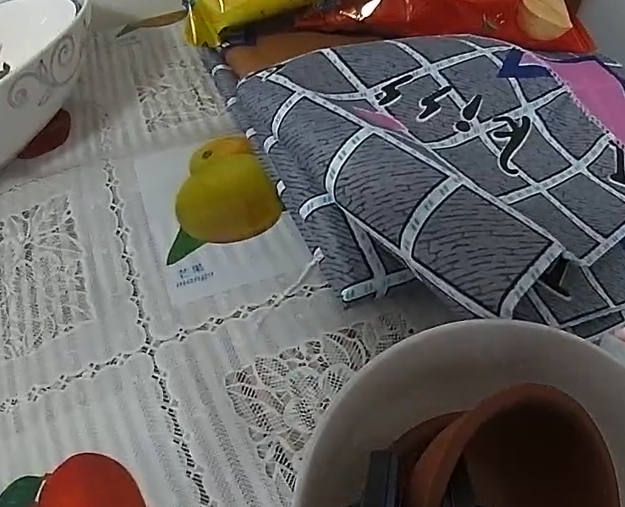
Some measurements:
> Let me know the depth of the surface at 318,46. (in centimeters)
About 33.0 centimeters
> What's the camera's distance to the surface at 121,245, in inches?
About 9.1 inches
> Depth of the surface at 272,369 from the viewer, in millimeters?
About 194 millimeters
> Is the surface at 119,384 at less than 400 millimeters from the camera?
Yes
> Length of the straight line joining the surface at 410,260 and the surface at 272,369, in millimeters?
About 67 millimeters
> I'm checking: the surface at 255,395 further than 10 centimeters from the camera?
Yes
